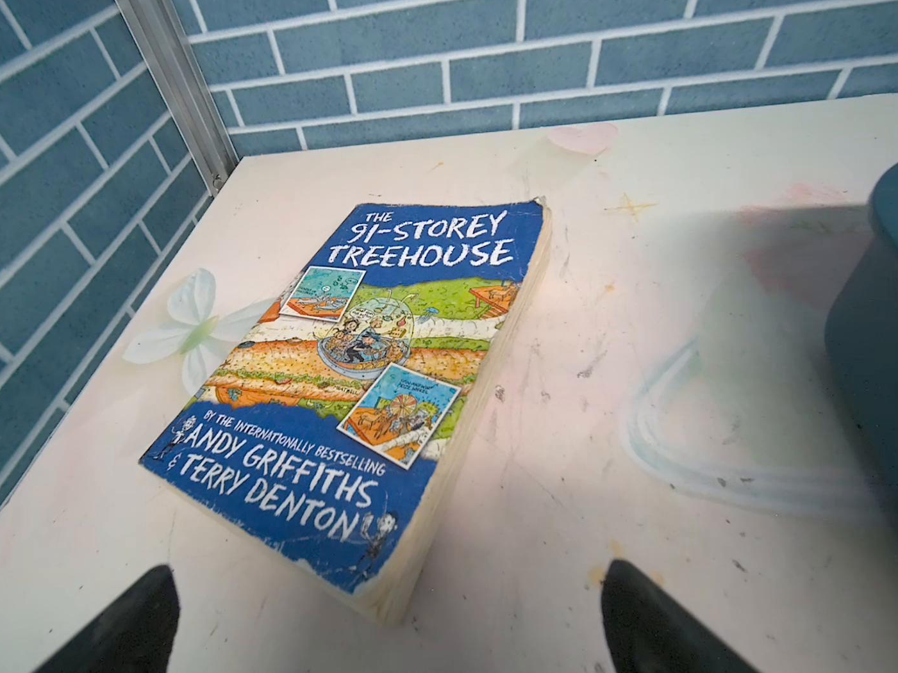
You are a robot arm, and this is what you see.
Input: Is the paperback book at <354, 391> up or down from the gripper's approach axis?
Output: down
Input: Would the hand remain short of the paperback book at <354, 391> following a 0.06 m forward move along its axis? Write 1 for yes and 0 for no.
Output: 1
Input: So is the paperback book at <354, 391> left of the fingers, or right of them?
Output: left
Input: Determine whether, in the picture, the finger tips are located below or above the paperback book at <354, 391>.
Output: below
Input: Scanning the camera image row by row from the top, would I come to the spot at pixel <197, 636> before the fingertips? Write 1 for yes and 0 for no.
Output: 0
